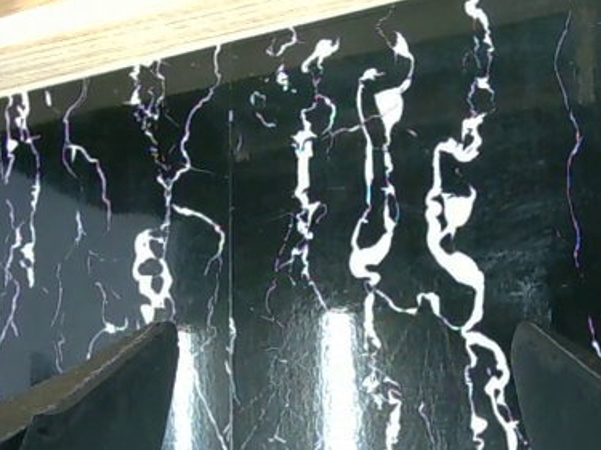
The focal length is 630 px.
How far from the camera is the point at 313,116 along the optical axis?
0.32m

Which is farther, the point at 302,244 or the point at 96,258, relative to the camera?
the point at 96,258

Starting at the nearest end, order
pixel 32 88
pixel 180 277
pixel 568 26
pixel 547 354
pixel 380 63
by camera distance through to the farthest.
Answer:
pixel 547 354 → pixel 568 26 → pixel 380 63 → pixel 180 277 → pixel 32 88

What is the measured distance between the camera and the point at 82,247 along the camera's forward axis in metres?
0.38

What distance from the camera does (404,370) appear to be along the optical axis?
28.8 cm

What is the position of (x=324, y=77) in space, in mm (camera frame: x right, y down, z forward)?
(13, -75, 323)

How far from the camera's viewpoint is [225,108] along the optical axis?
347 mm

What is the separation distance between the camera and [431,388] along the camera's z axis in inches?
11.07

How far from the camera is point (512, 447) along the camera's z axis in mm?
263

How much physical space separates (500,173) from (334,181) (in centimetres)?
8.1

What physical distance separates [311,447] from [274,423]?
23 millimetres

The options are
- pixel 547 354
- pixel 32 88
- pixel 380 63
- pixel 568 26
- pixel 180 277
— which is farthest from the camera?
pixel 32 88

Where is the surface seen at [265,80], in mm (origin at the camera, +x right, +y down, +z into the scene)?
(-18, -76, 338)

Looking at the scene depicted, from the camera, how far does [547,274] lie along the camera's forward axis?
26.6 cm

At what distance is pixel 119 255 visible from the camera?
36.6cm

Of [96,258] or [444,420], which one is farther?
[96,258]

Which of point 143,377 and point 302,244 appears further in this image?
point 302,244

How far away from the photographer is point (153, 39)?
347 mm

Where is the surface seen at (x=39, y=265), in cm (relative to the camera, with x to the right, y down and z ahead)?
(-15.7, 2.5, 39.1)

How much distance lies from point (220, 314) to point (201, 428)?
6.1cm

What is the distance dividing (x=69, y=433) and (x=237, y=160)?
0.25 metres

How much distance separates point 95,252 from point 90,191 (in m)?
0.04

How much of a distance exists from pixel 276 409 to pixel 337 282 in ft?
0.23
